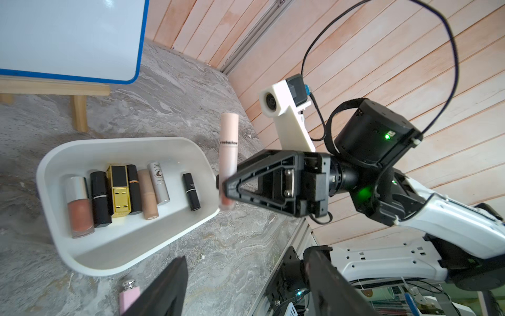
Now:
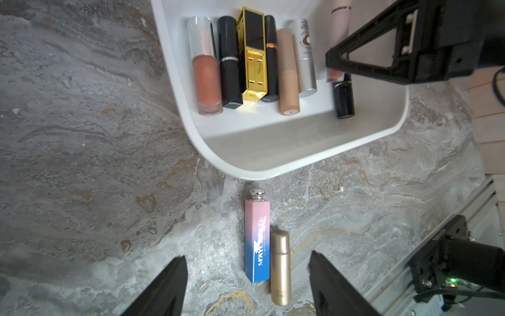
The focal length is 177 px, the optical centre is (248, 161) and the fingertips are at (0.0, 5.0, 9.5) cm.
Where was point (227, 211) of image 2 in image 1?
[101, 309]
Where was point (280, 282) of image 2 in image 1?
out of view
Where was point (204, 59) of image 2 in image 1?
[78, 201]
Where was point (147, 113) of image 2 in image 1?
[20, 251]
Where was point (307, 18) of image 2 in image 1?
[159, 161]
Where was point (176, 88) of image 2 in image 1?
[51, 225]
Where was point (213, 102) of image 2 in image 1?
[86, 228]
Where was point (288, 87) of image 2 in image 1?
[148, 203]
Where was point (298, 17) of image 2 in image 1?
[153, 160]
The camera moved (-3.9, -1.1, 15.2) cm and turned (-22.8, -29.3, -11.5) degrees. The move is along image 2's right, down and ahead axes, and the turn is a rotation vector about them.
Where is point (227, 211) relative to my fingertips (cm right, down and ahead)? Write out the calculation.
In image 1: (101, 309)
Lens distortion: small, but non-square pixels can throw off triangulation
Depth by eye ≈ 17.3 cm
Right of the camera ≈ -2.0 cm
Down from the camera ≈ 4.6 cm
Offset = (right, down, depth) - fingertips = (-2.0, 4.6, 17.3) - (0.0, 5.0, 9.5) = (-2.0, -0.4, 7.8) cm
Between the fingers? no
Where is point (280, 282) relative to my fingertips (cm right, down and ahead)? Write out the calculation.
In image 1: out of view, so can't triangulate
Depth by eye ≈ 17.5 cm
Right of the camera ≈ 3.2 cm
Down from the camera ≈ 11.2 cm
Offset = (right, down, depth) - fingertips = (3.2, 11.2, 17.5) - (0.0, 5.0, 9.5) = (3.2, 6.2, 8.0) cm
Between the fingers? no
